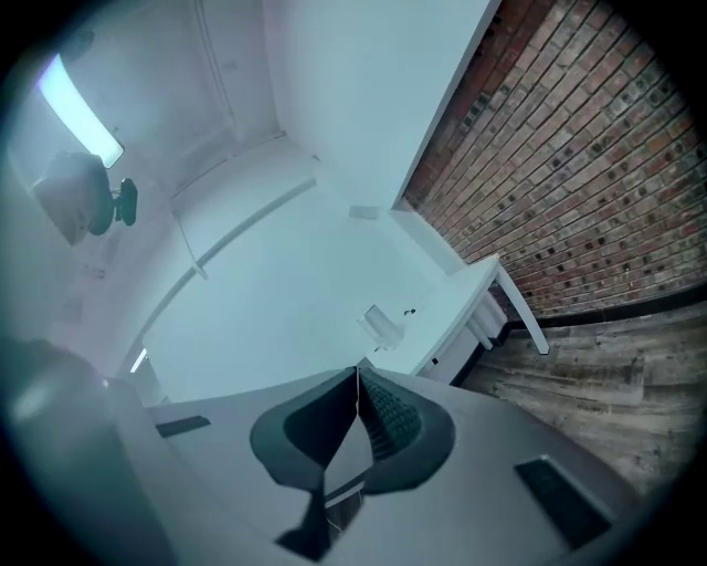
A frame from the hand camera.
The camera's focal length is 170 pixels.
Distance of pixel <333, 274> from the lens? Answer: approx. 108.7 cm
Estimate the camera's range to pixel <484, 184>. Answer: approx. 62.2 cm
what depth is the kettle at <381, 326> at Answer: approx. 76.1 cm
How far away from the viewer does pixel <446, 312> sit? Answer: approx. 62.2 cm
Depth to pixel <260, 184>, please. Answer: approx. 113.6 cm
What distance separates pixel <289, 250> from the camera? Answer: approx. 109.1 cm
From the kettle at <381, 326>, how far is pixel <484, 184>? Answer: approx. 85.8 cm
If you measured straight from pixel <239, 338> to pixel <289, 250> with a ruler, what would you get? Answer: approx. 67.6 cm
